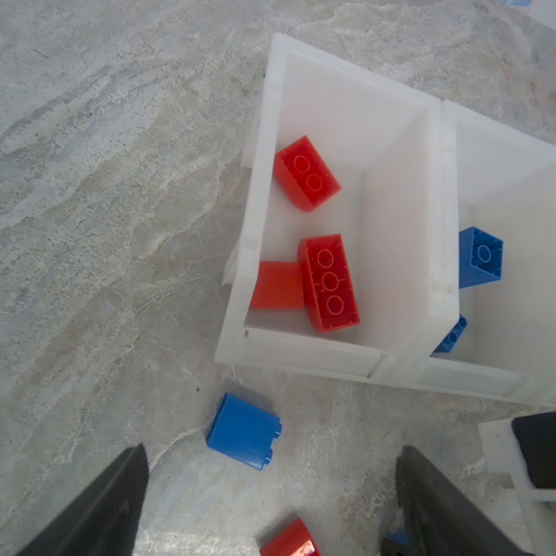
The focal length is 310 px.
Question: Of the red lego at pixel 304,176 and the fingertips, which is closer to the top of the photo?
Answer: the red lego at pixel 304,176

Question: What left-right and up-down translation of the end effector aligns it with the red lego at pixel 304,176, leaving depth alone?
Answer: 24 millimetres to the right, then 47 millimetres up

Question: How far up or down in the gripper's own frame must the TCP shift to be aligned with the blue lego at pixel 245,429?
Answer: 78 millimetres down

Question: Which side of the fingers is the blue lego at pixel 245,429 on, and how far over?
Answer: 17 millimetres to the left

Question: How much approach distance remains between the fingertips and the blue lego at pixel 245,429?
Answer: approx. 73 millimetres

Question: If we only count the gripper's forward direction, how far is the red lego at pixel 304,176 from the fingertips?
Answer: approx. 183 millimetres

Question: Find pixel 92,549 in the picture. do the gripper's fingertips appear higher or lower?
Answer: higher

